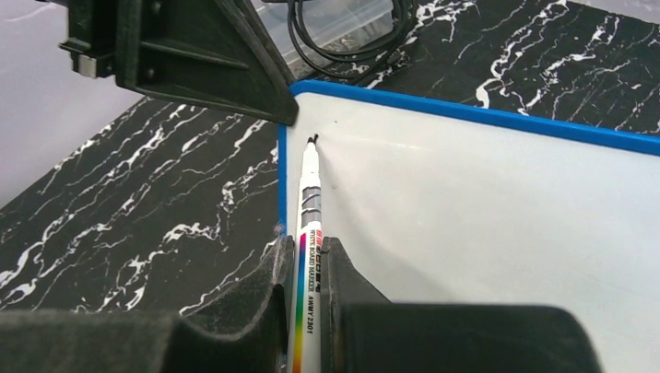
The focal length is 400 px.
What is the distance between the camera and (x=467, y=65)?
0.446 metres

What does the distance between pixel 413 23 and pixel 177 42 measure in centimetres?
39.2

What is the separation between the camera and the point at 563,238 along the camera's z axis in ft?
0.525

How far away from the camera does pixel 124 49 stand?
180mm

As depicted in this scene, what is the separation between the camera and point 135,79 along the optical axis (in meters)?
0.186

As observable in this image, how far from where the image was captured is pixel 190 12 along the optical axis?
182 millimetres

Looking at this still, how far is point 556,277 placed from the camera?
167 millimetres

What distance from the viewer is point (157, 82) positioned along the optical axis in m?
0.198

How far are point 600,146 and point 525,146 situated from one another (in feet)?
0.081

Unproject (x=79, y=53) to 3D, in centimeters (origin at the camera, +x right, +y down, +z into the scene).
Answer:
(-10.6, -5.6, 17.0)

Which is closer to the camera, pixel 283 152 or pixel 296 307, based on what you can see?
pixel 296 307

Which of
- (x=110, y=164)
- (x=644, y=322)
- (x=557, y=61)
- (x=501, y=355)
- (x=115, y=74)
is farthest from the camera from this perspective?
(x=110, y=164)

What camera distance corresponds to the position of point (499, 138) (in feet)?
0.527

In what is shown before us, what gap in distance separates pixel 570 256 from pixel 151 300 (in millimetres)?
360

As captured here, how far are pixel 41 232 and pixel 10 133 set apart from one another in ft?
0.523

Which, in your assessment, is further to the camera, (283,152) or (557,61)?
(557,61)

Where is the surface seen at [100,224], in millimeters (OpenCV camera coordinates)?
(-267, 44, 459)

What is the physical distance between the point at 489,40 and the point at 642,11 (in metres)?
0.153

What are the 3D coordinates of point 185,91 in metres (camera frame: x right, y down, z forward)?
(-0.072, -0.047, 0.201)

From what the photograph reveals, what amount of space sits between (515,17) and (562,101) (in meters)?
0.143

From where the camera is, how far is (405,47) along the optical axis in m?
0.490

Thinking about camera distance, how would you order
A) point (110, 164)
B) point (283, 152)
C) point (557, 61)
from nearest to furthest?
point (283, 152) → point (557, 61) → point (110, 164)

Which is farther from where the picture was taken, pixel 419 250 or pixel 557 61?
pixel 557 61
